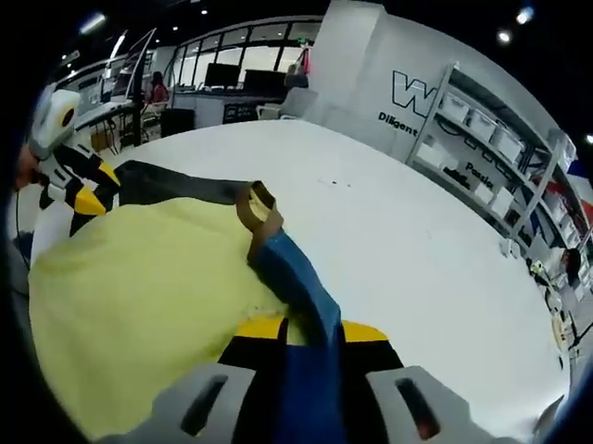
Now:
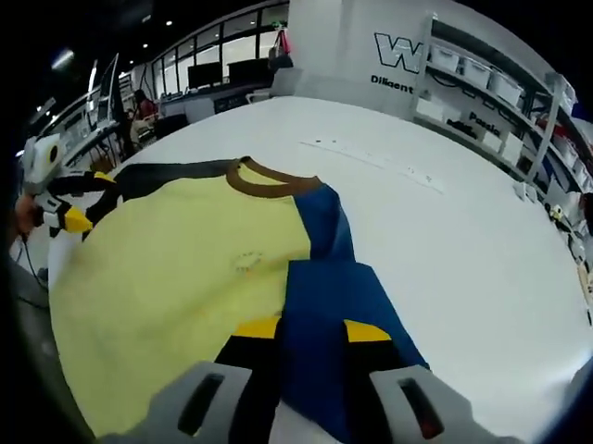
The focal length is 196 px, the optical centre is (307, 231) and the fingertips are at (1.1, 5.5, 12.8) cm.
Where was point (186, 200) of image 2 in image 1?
[188, 222]
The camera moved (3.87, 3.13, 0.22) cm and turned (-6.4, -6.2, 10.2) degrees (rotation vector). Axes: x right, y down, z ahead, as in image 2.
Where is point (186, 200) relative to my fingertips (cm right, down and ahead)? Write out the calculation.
Same point in image 1: (188, 222)
Lens distortion: too large to triangulate
Depth ~ 21.9 cm
Right of the camera ~ -15.9 cm
Down from the camera ~ -4.1 cm
Offset = (right, down, depth) - fingertips = (-15.9, -4.1, 21.9) - (1.1, 5.5, 12.8) = (-17.0, -9.6, 9.1) cm
Would the fingertips close on that exact spot? no
